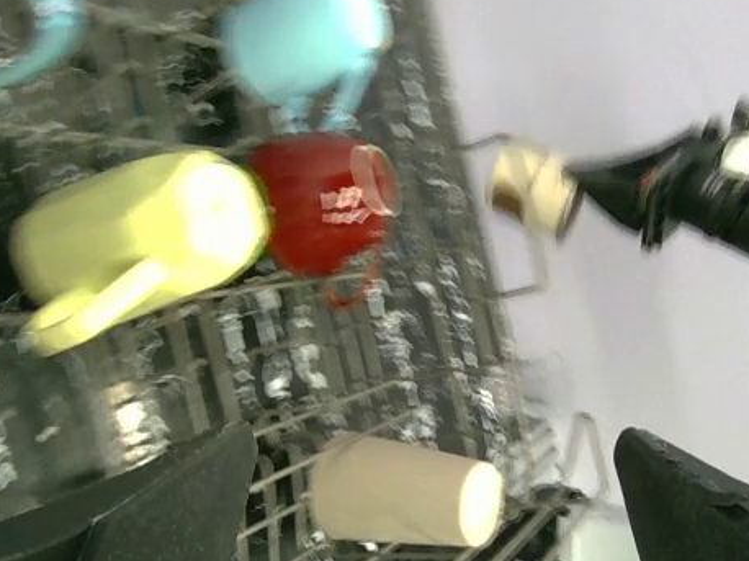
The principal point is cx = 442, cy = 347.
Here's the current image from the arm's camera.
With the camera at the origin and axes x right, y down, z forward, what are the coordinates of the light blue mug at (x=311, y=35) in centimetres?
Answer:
(-9.8, -23.4, 47.4)
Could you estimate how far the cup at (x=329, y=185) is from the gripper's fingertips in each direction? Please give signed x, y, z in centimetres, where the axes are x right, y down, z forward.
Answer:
(-8.1, -13.8, 31.7)
